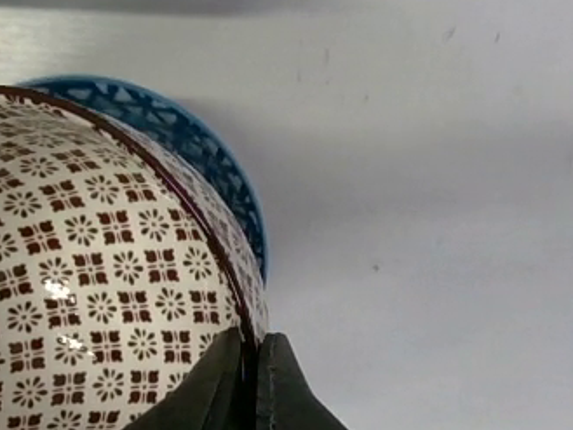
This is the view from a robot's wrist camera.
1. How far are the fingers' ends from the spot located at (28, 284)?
78mm
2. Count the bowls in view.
Two bowls
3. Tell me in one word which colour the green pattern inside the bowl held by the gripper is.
Brown
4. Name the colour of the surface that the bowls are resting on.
The surface is white.
